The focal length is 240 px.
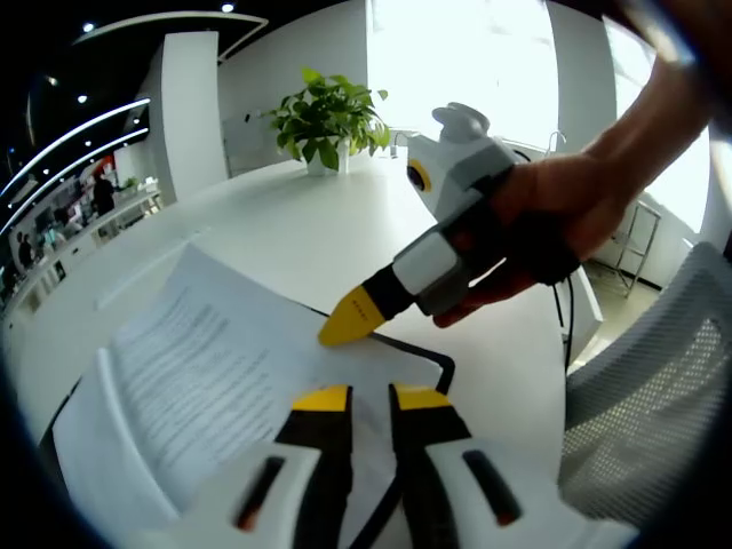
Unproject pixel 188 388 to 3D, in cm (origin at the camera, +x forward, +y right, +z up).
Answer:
(12.3, -13.2, -8.3)

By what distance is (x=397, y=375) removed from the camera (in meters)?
0.142

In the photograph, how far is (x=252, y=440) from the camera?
0.101 m

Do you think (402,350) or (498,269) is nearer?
(498,269)

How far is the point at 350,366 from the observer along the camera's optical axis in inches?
5.82

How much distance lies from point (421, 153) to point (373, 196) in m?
0.357

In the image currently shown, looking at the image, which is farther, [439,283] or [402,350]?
[402,350]

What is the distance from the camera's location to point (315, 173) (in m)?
0.708

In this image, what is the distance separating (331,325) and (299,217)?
30.7 cm

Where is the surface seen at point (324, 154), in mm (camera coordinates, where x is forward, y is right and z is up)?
(595, -125, 327)

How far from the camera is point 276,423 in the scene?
0.113m

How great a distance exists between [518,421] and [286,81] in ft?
10.780

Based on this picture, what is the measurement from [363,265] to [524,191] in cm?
18.4

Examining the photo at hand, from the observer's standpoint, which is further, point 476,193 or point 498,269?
point 498,269

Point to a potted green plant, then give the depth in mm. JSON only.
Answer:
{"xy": [328, 114], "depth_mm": 519}

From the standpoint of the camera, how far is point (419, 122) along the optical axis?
189.0 cm

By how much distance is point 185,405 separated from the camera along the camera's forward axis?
11.1cm

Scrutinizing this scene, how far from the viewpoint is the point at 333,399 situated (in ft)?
0.297
